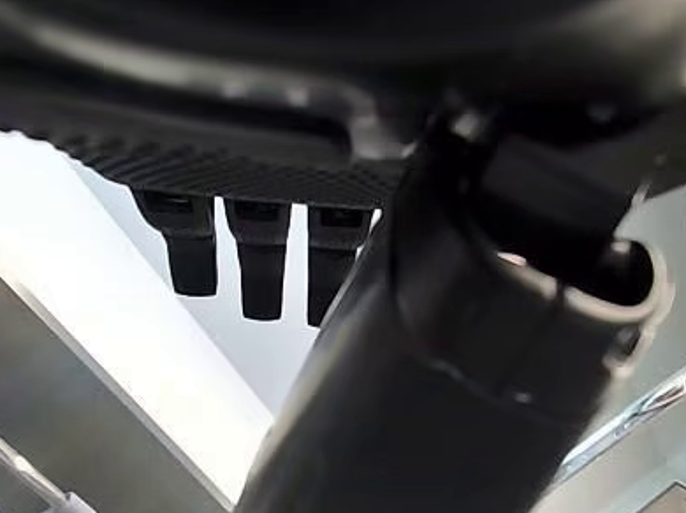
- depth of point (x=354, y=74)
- Around 2.0 in.
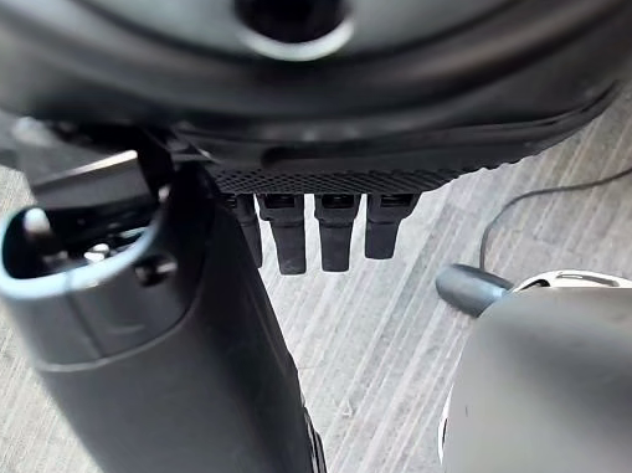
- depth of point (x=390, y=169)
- Around 2.9 in.
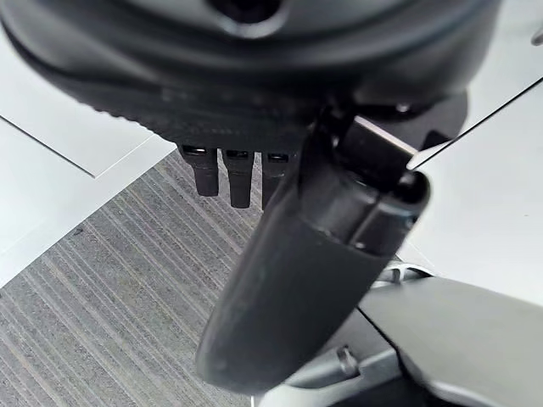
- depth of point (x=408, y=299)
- Around 4.2 in.
